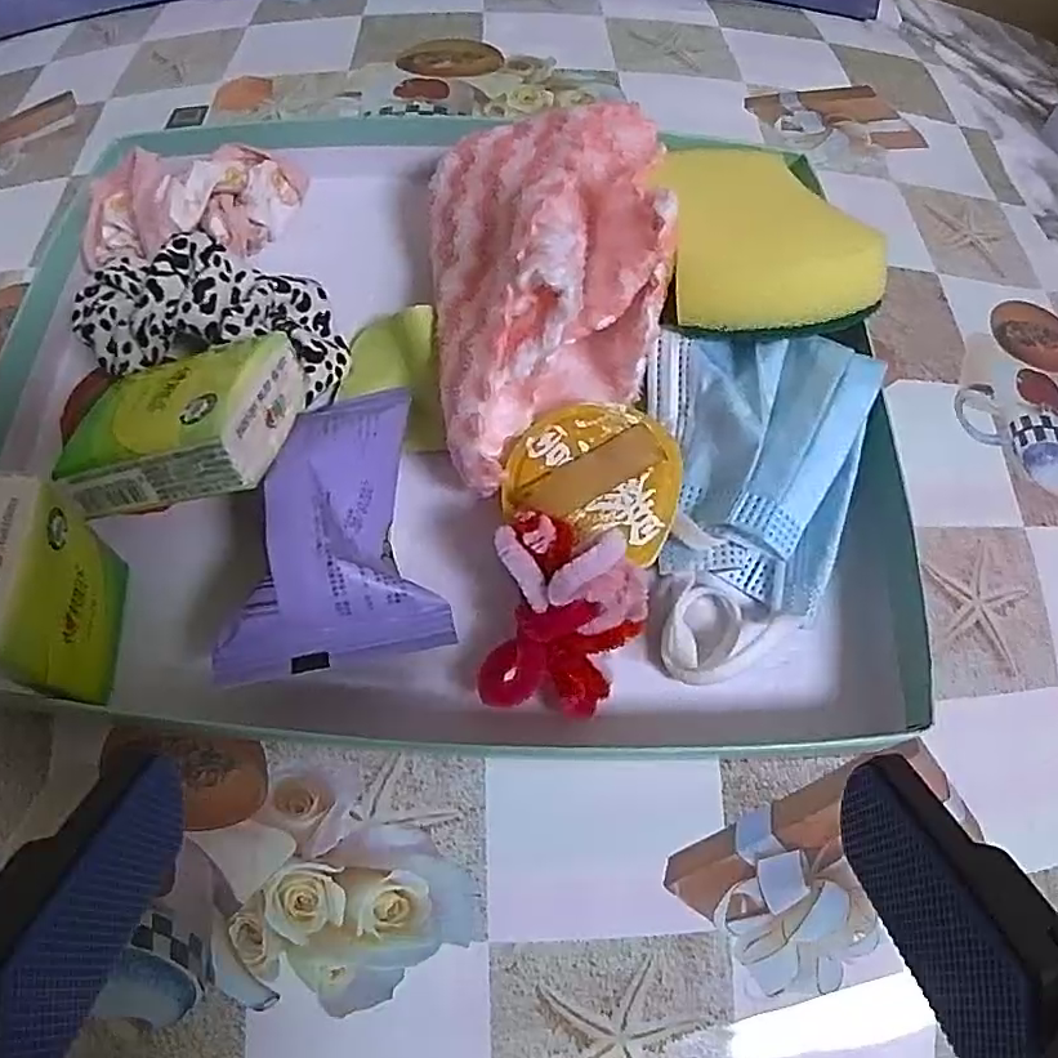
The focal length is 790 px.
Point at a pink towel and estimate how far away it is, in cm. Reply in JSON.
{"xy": [552, 228], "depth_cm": 20.9}
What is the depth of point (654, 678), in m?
0.22
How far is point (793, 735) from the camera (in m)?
0.21
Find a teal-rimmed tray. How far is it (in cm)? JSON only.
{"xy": [852, 682], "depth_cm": 21.9}
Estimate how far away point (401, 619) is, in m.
0.19
